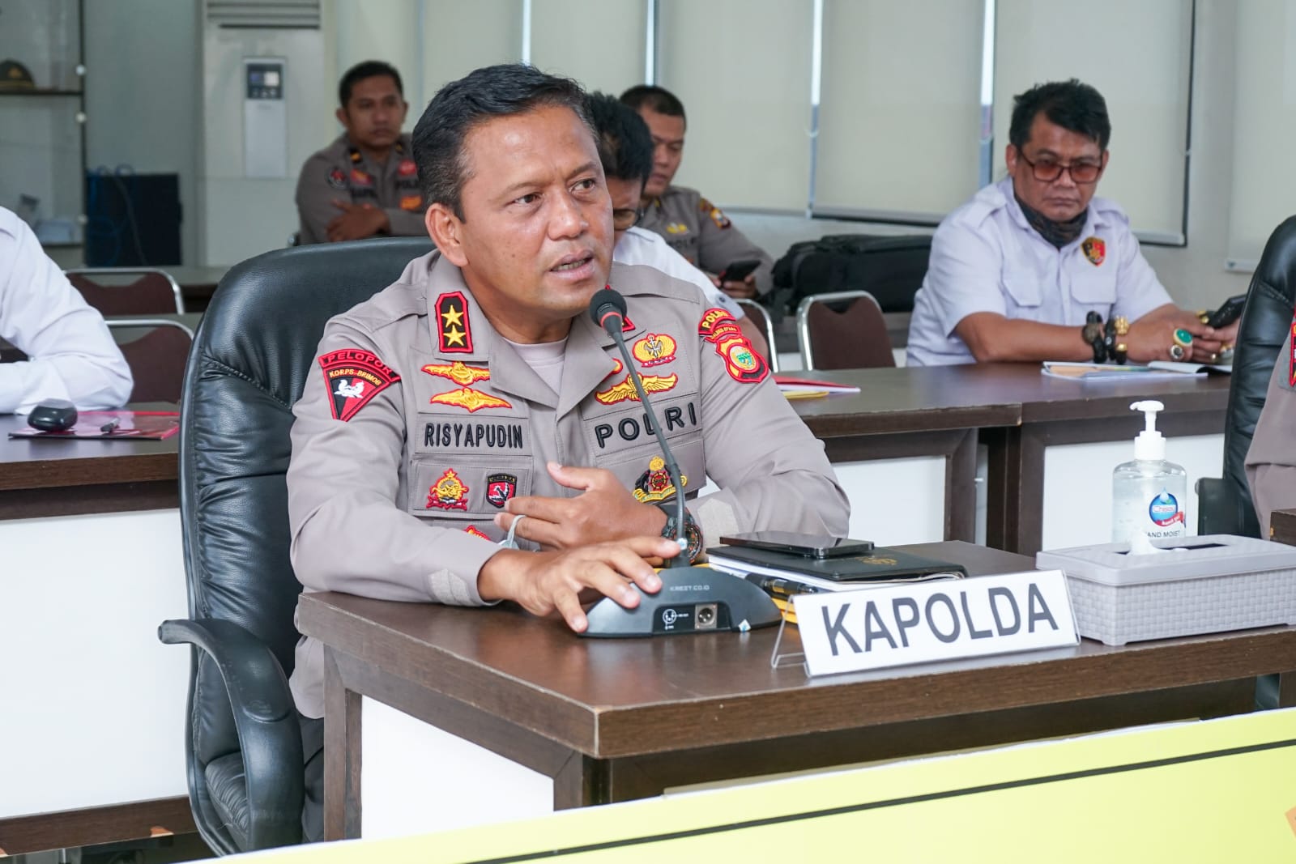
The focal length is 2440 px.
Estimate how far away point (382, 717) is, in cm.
213.9
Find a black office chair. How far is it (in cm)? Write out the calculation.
Position in the image: (252, 527)
Opposite edges: (220, 849), (283, 253)
Size in pixels = √((283 − 220)² + (849 − 253)²) = 599 px
True size ≈ 64.9 cm
Distance from the camera = focal length × true size ÷ size in pixels = 2440 × 64.9 ÷ 599 = 264.4 cm
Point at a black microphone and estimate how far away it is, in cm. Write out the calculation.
Position in the image: (680, 579)
Opposite edges: (603, 289), (697, 631)
Size in pixels = √((697 − 603)² + (631 − 289)²) = 355 px
True size ≈ 29.8 cm
Distance from the camera = focal length × true size ÷ size in pixels = 2440 × 29.8 ÷ 355 = 204.8 cm
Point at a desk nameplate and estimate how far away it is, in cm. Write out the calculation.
Position in the image: (935, 622)
Opposite edges: (803, 635), (1069, 606)
Size in pixels = √((1069 − 803)² + (635 − 606)²) = 268 px
True size ≈ 21.3 cm
Distance from the camera = focal length × true size ÷ size in pixels = 2440 × 21.3 ÷ 268 = 193.9 cm
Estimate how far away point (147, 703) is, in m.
3.18
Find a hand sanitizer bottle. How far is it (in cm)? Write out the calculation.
Position in the image: (1148, 490)
Opposite edges: (1146, 551), (1151, 399)
Size in pixels = √((1151 − 1146)² + (551 − 399)²) = 152 px
True size ≈ 15.0 cm
Distance from the camera = focal length × true size ÷ size in pixels = 2440 × 15.0 ÷ 152 = 240.8 cm
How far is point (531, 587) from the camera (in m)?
2.10
